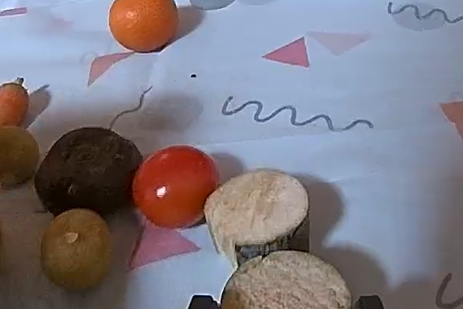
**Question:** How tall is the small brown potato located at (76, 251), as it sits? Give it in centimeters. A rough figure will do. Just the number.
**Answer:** 2

